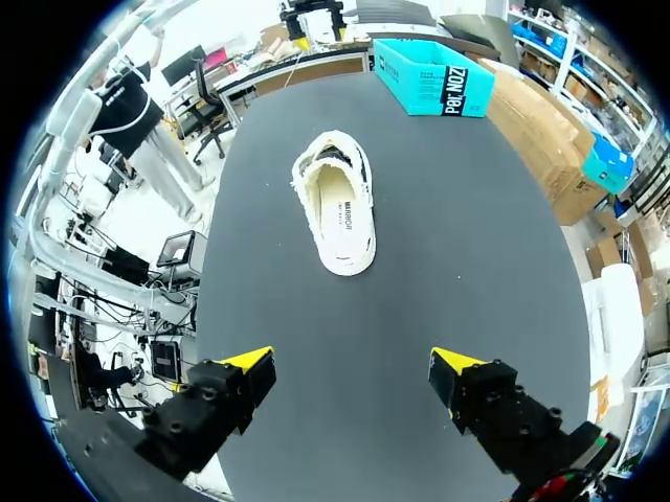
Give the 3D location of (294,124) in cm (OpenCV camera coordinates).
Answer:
(-13.4, -35.0, 45.1)

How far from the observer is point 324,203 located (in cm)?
31.7

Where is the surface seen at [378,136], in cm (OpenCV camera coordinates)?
(6.1, -27.0, 39.7)

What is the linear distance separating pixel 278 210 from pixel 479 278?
1.105 feet

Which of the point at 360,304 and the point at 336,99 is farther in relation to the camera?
the point at 336,99

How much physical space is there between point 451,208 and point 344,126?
301mm

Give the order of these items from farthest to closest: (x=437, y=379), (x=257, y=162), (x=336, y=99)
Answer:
(x=336, y=99), (x=257, y=162), (x=437, y=379)

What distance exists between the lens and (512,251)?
0.926ft

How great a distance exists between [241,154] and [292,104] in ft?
0.771

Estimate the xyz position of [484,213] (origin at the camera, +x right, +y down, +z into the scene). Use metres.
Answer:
(0.226, -0.088, 0.310)

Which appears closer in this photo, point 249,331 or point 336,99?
point 249,331

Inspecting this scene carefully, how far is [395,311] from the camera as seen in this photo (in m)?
0.276

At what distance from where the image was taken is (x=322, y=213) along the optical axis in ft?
1.015

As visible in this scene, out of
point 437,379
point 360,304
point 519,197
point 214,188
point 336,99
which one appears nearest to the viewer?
point 437,379

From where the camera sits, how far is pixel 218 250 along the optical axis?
0.345 m

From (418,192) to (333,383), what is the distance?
1.025 feet

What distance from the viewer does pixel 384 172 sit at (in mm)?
359

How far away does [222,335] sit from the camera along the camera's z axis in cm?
28.9

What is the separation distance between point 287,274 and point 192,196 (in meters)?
1.938

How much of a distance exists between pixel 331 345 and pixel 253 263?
17.6cm

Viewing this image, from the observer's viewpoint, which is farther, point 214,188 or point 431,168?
point 214,188

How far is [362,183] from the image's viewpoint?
0.261 m

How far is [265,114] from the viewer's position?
50.2 cm
